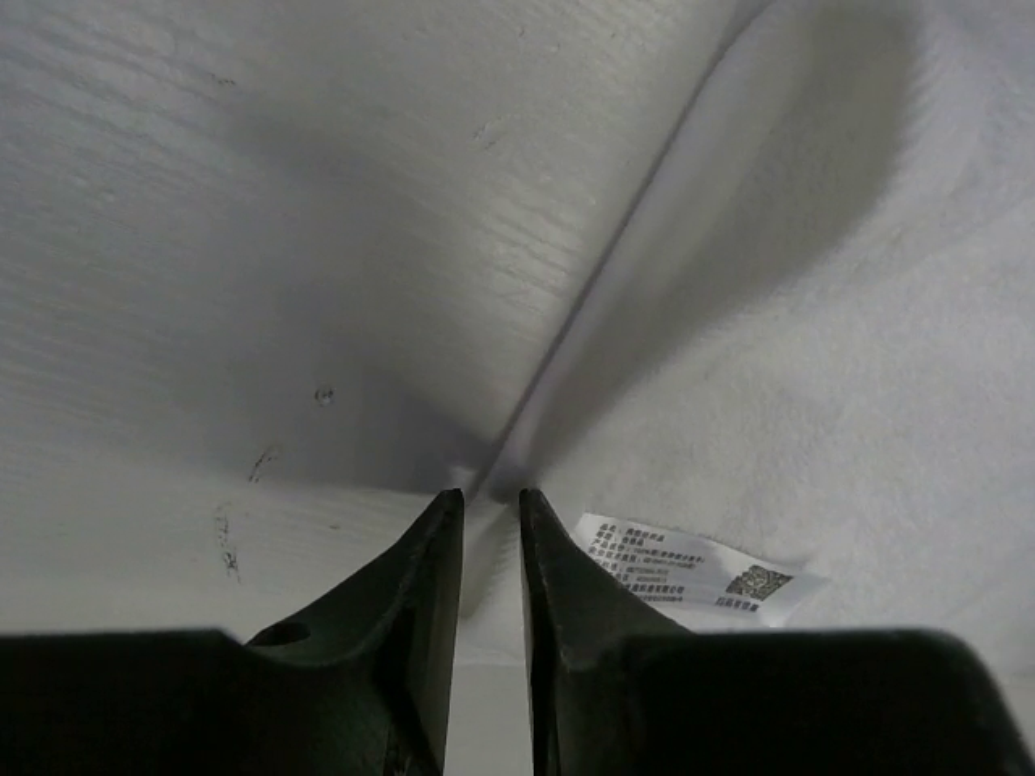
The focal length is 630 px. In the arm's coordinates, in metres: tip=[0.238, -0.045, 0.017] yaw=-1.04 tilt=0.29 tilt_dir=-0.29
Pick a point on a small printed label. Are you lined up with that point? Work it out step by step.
Small printed label: at (676, 569)
Spot straight below the gripper: (489, 481)
Error right in the image: about 0.053 m
Error up in the image: about -0.042 m
Image right, in the arm's axes = (cos(yaw), sin(yaw)) = (cos(-1.04), sin(-1.04)) = (0.506, -0.862)
Image up, in the arm's axes = (-sin(yaw), cos(yaw)) = (0.862, 0.506)
Move = error right * image right + error up * image up = 0.053 * (0.506, -0.862) + (-0.042) * (0.862, 0.506) = (-0.009, -0.067) m
New position = tip + move = (0.238, -0.045) + (-0.009, -0.067) = (0.229, -0.112) m
Length of the move = sqrt((-0.009)^2 + (-0.067)^2) = 0.068 m
Lined up (within 0.02 m)? 0.068 >= 0.02, so no
